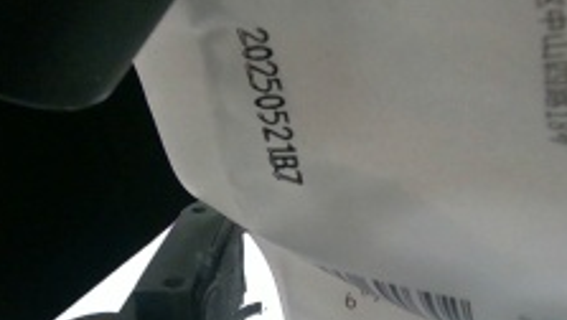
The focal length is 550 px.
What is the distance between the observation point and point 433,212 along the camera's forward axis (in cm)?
6.4

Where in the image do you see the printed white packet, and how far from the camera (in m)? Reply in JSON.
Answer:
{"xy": [542, 90], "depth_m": 0.054}

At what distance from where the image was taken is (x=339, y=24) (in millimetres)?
64

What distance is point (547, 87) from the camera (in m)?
0.05

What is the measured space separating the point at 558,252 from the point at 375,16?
0.03 metres

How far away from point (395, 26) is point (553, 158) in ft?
0.07

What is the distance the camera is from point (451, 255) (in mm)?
64

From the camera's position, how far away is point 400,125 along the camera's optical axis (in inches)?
2.51

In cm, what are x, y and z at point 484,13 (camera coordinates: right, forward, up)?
(2.0, 5.5, 1.4)

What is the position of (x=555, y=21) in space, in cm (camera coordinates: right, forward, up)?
(2.5, 5.1, 1.3)

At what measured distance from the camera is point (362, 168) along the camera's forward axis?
68mm

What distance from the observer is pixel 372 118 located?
0.07 meters

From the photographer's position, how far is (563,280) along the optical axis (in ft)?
0.19
